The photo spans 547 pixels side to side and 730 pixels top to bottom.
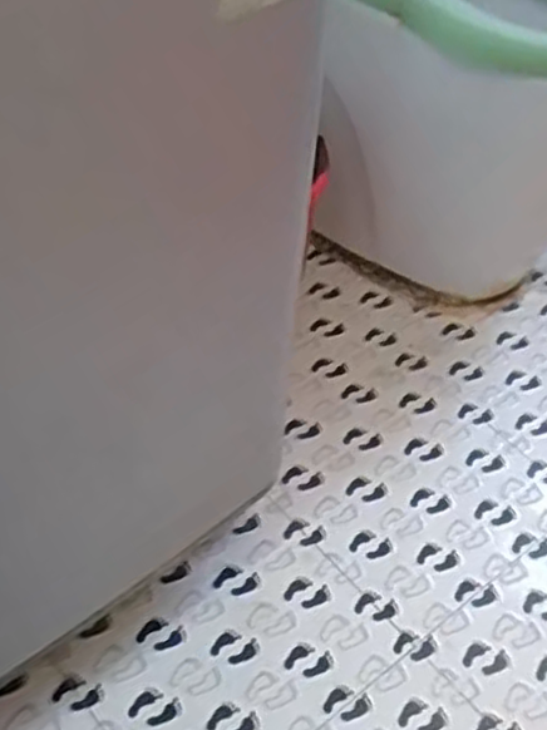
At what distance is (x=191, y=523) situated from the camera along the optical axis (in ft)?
2.611

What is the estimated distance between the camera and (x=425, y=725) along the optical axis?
0.850m

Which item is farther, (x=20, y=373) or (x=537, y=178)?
(x=537, y=178)

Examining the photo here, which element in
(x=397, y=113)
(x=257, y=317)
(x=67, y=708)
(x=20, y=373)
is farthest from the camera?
(x=397, y=113)

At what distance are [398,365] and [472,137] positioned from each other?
0.324 m

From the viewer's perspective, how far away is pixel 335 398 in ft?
3.754

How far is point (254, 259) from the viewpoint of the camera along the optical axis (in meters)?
0.683

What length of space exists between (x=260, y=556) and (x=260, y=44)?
606 mm

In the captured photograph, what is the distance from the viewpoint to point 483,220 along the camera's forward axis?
1265 mm

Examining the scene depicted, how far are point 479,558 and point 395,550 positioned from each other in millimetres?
100

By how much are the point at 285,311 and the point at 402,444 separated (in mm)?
413

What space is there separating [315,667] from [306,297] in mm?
591

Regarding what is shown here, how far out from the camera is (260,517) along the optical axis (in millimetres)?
1008

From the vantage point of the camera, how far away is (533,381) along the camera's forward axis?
1.186m

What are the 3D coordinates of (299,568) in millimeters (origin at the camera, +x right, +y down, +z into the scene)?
(30, 235, 968)

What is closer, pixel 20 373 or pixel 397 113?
pixel 20 373

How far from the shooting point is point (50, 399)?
2.198ft

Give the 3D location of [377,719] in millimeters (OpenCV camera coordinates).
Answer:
(107, 365, 853)

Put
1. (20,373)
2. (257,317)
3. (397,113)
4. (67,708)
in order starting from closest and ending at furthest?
(20,373)
(257,317)
(67,708)
(397,113)

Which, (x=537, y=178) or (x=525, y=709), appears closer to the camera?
(x=525, y=709)

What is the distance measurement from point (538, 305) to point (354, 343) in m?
0.305

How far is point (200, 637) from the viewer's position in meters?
0.903

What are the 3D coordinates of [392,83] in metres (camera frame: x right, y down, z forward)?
(0.152, -0.353, 1.111)
